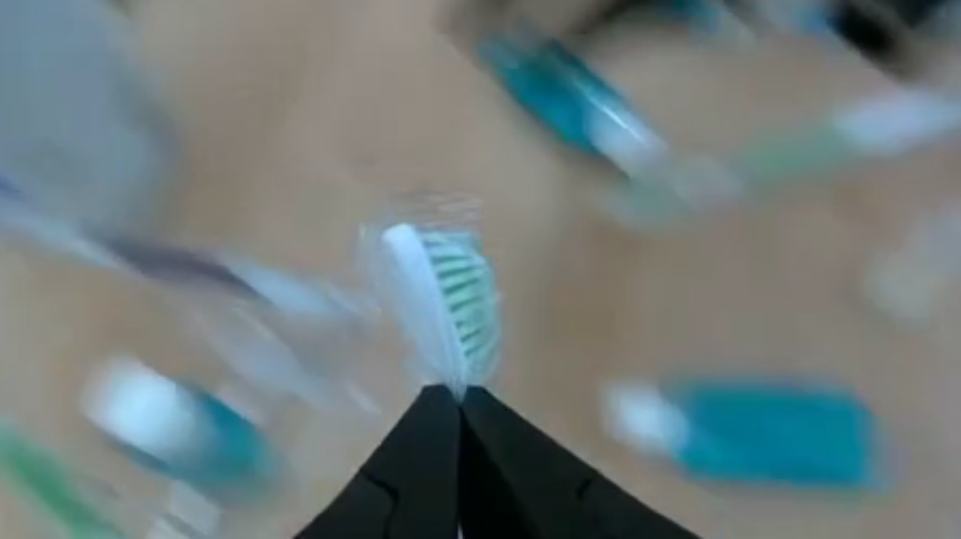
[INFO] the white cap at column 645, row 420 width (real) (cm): 3.1
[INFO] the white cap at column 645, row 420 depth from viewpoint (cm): 27.0
